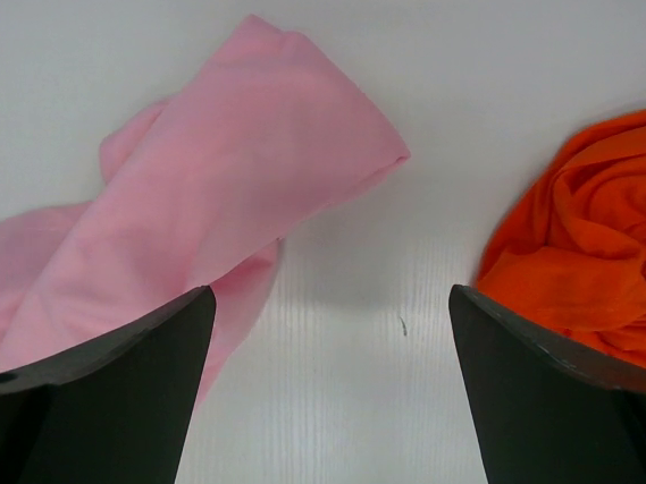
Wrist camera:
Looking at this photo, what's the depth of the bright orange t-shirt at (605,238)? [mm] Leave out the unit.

249

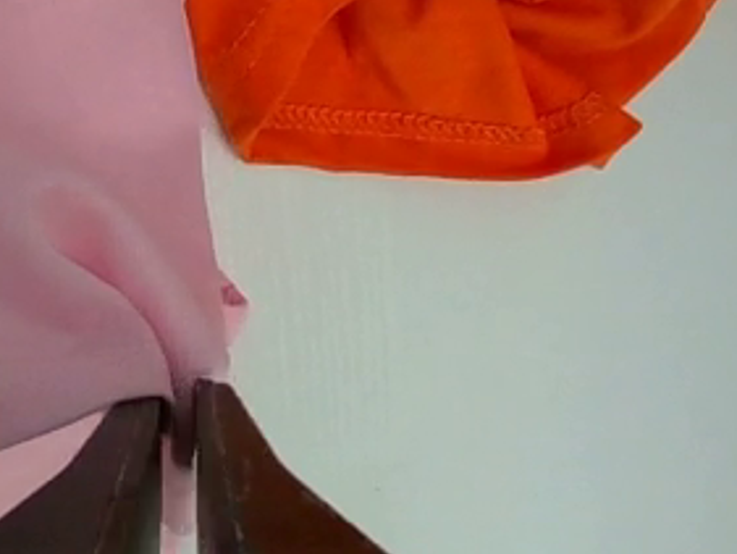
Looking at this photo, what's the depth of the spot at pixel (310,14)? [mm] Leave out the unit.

262

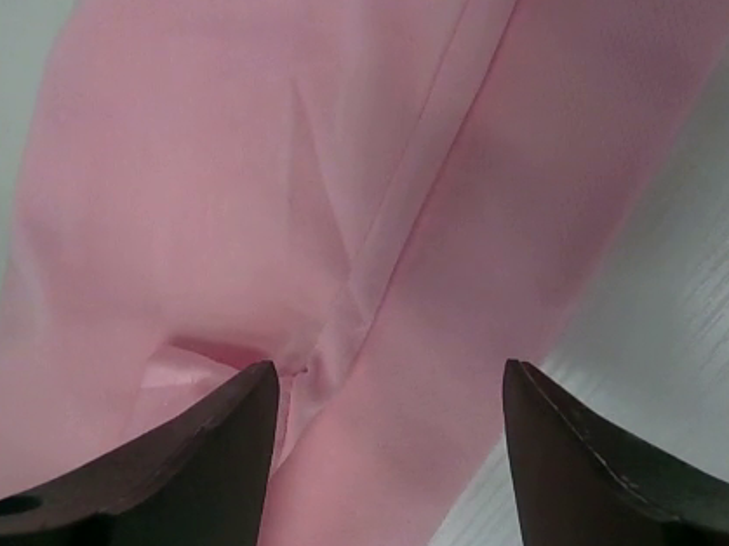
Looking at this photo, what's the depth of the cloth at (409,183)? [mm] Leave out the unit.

177

